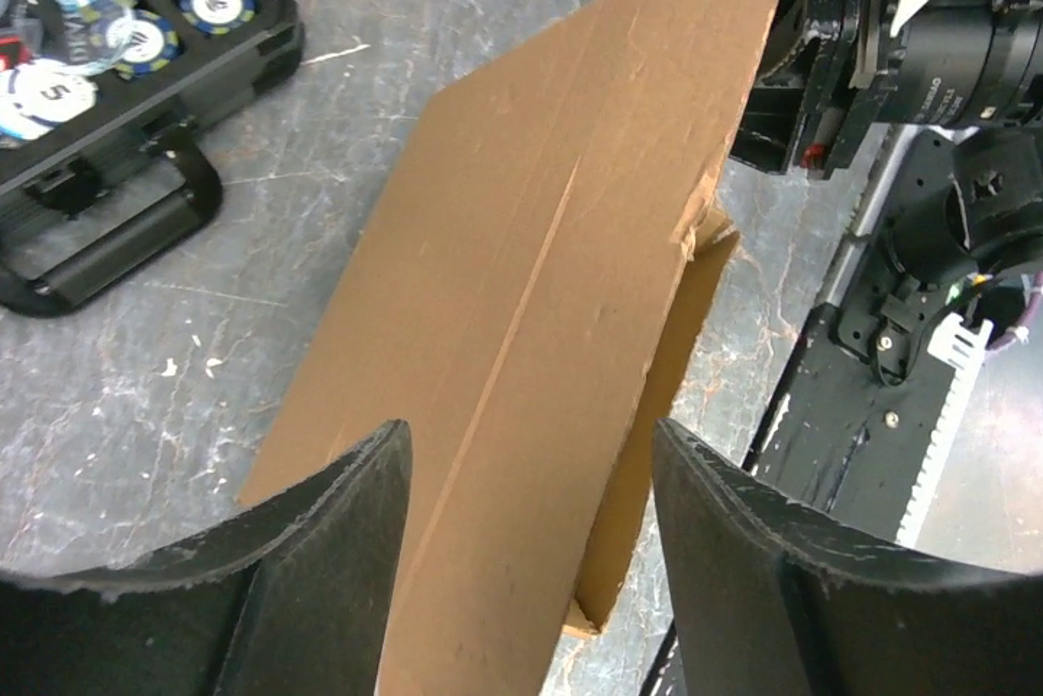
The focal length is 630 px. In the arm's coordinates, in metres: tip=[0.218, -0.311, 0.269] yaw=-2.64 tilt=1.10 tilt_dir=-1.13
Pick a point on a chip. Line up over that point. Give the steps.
Chip: pixel (154, 47)
Where the gripper would land: (481, 465)
Gap right in the picture ~ -0.193 m
Gap up in the picture ~ 0.231 m
Picture right, in the arm's axes = (cos(yaw), sin(yaw)) = (cos(-2.64), sin(-2.64)) = (-0.877, -0.481)
Picture up, in the arm's axes = (-sin(yaw), cos(yaw)) = (0.481, -0.877)
Move = gap right * picture right + gap up * picture up = -0.193 * (-0.877, -0.481) + 0.231 * (0.481, -0.877) = (0.280, -0.110) m
Goal = tip + move = (0.218, -0.311) + (0.280, -0.110) = (0.498, -0.421) m
Length of the move = sqrt(0.280**2 + (-0.110)**2) = 0.301 m
Lined up already (within 0.02 m)? 0.301 >= 0.02, so no
